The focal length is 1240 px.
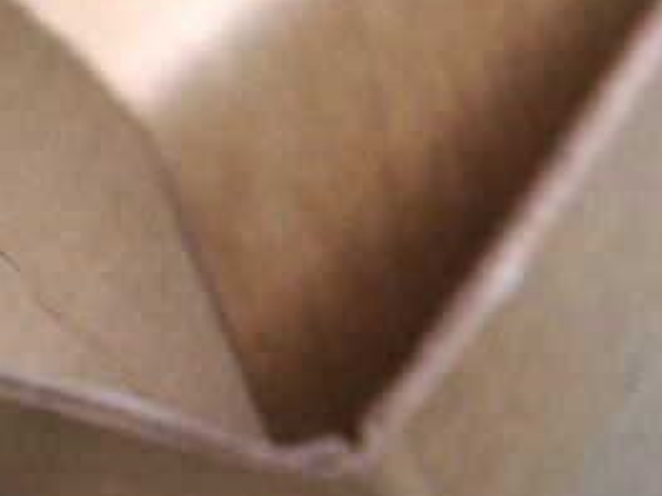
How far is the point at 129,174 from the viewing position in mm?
307

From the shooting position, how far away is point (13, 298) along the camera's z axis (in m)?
0.312

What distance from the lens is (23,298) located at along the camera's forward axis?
1.019 ft

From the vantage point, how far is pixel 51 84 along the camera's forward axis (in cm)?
32.0

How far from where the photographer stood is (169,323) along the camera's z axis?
0.967 feet

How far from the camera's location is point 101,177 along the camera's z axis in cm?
31.0

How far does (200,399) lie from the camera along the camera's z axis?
0.945 feet
